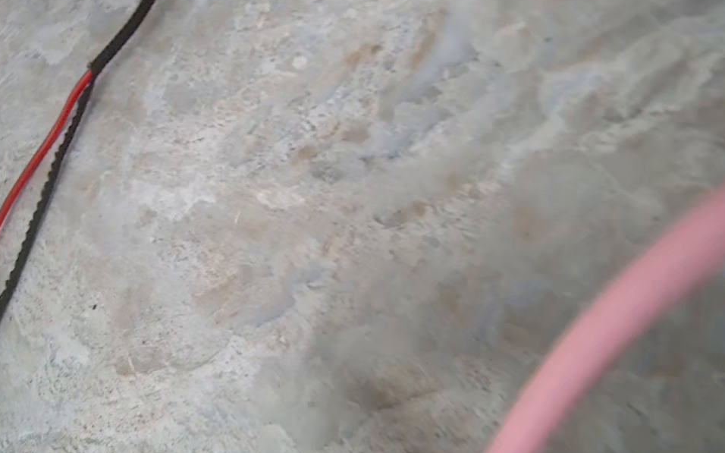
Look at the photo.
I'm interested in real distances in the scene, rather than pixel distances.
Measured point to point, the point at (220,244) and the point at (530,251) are 9 centimeters apart.
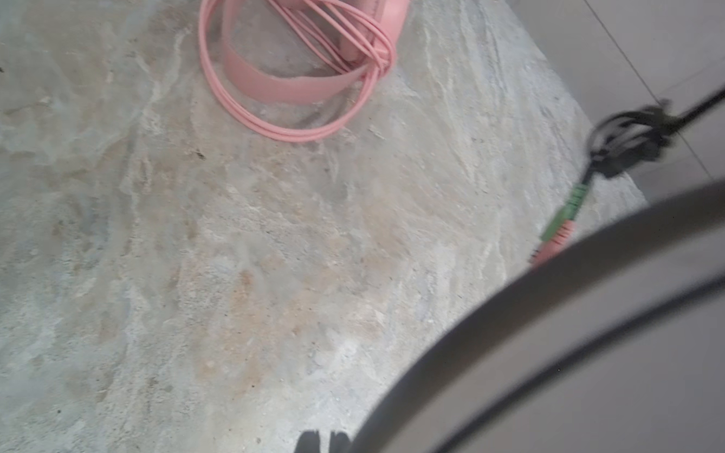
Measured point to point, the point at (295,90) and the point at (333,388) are 26 centimeters apart.
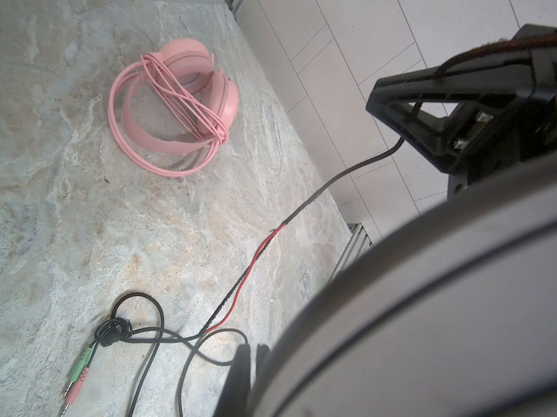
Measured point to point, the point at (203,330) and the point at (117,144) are 31 centimeters apart.
